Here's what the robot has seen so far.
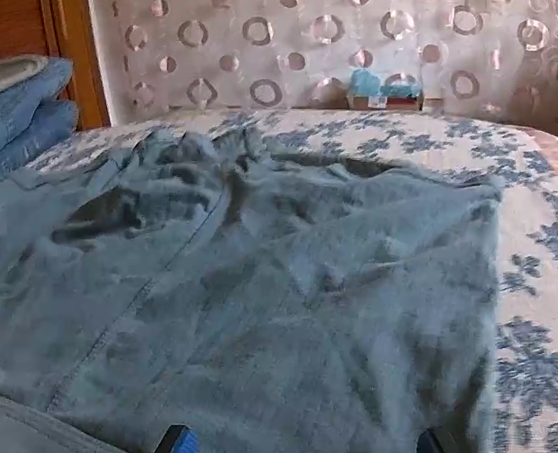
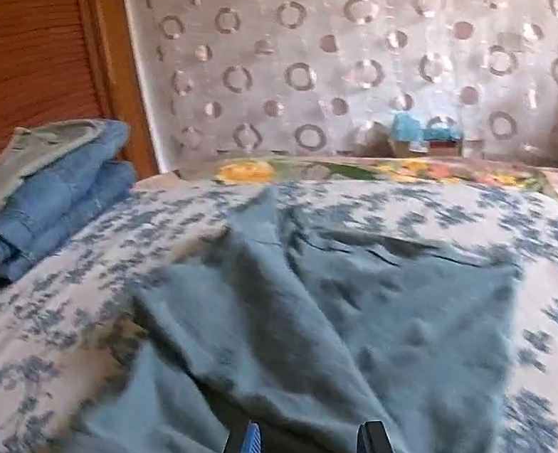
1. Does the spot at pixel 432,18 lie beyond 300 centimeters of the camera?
no
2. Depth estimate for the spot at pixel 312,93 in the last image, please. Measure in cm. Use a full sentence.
The spot at pixel 312,93 in the last image sits 207.9 centimeters from the camera.
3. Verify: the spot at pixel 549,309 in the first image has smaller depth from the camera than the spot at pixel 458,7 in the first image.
yes
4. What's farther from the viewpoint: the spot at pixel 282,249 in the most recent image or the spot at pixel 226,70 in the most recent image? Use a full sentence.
Between the spot at pixel 282,249 in the most recent image and the spot at pixel 226,70 in the most recent image, the greater distance from the camera belongs to the spot at pixel 226,70 in the most recent image.
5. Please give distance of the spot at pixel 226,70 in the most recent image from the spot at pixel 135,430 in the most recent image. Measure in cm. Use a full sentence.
The distance separating the spot at pixel 226,70 in the most recent image and the spot at pixel 135,430 in the most recent image is roughly 216.9 centimeters.
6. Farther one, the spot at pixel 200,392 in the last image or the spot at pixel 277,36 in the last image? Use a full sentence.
As for the spot at pixel 200,392 in the last image and the spot at pixel 277,36 in the last image, the farther away is the spot at pixel 277,36 in the last image.
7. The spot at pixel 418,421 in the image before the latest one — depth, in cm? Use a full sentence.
From where the picture was taken, the spot at pixel 418,421 in the image before the latest one is about 14.6 centimeters away.
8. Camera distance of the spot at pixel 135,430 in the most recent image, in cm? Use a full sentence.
The spot at pixel 135,430 in the most recent image appears at a camera distance of 19.0 centimeters.
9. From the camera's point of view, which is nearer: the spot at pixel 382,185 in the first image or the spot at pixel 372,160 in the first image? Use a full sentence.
Of the spot at pixel 382,185 in the first image and the spot at pixel 372,160 in the first image, the shallower in depth is the spot at pixel 382,185 in the first image.
